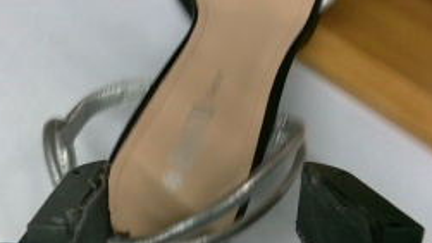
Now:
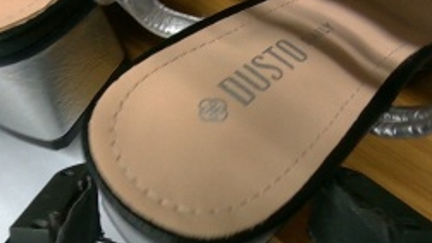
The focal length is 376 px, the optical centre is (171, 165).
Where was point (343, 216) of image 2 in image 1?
on the gripper
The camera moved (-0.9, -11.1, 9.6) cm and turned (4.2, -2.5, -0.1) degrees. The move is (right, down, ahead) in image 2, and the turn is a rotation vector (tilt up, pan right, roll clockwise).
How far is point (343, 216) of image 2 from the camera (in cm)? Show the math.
Same point in image 1: it moves with the camera, so can't triangulate
Depth by eye: about 8.2 cm
